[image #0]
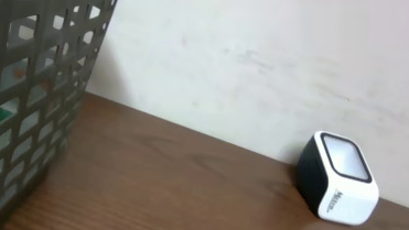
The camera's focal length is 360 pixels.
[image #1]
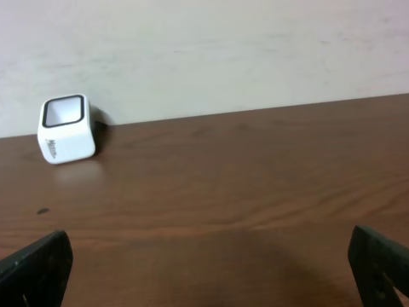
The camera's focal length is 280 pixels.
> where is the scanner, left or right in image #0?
right
